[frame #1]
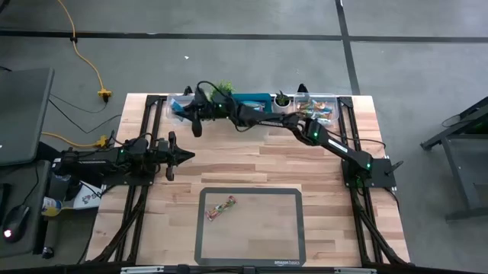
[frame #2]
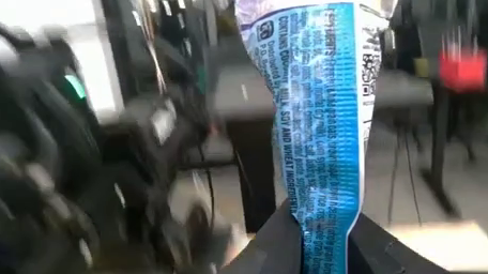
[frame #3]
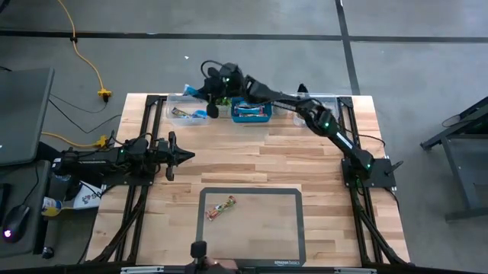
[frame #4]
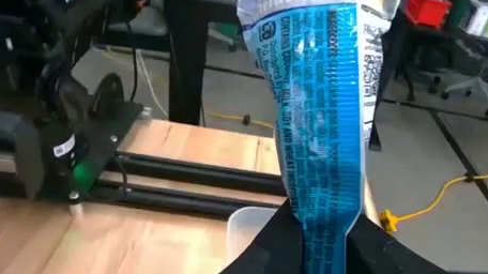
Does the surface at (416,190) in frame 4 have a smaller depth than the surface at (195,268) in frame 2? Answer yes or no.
no
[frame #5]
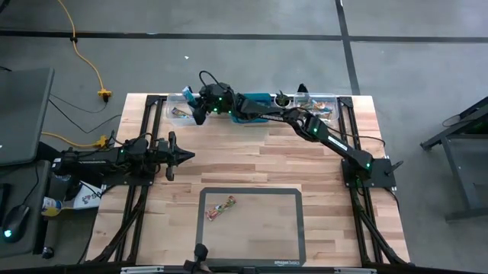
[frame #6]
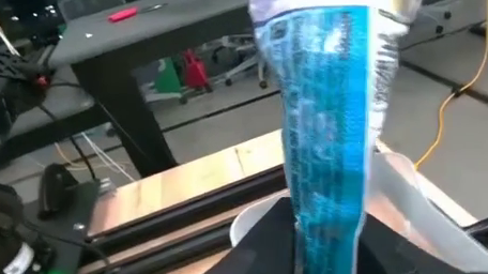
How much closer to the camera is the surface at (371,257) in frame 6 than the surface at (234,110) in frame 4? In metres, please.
2.175 metres
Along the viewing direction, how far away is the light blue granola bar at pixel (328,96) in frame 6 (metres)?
approx. 0.072 metres
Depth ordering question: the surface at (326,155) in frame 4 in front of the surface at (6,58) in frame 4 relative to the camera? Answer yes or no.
yes
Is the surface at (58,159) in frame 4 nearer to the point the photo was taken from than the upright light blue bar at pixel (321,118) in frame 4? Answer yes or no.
no
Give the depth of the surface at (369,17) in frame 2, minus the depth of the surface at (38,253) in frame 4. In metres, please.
-0.274 metres
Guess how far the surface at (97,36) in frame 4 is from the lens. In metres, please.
approx. 0.492 metres
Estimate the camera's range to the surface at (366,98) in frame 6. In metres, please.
approx. 0.070 metres
